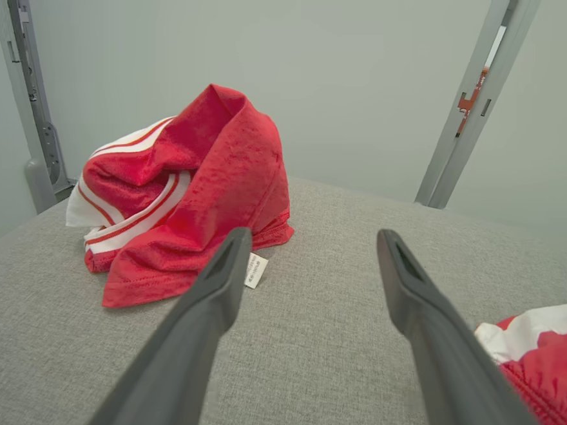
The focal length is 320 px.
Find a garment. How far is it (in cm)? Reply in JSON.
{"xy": [162, 213], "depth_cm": 25.4}
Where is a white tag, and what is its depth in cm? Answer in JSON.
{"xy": [259, 268], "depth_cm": 25.6}
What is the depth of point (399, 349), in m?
0.23
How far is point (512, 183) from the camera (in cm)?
69.5
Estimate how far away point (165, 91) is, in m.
0.71
